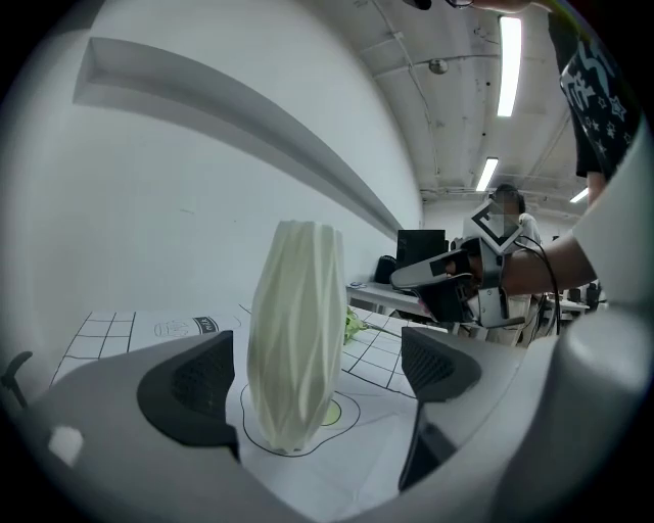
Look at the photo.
Prompt: Next: the surface at (409, 219) or the surface at (339, 205), which is closer to the camera?
[A] the surface at (409, 219)
[B] the surface at (339, 205)
Response: B

Prompt: The surface at (333, 174) or the vase at pixel (296, 337): which one is nearer the camera?
[A] the surface at (333, 174)
[B] the vase at pixel (296, 337)
Response: B

Prompt: Given 30 cm, is the surface at (182, 236) nearer the camera than that?
[A] Yes
[B] No
Response: B

Prompt: So how far away from us is the surface at (281, 290) in this picture?
[A] 8 cm
[B] 12 cm
[C] 5 cm
Response: A

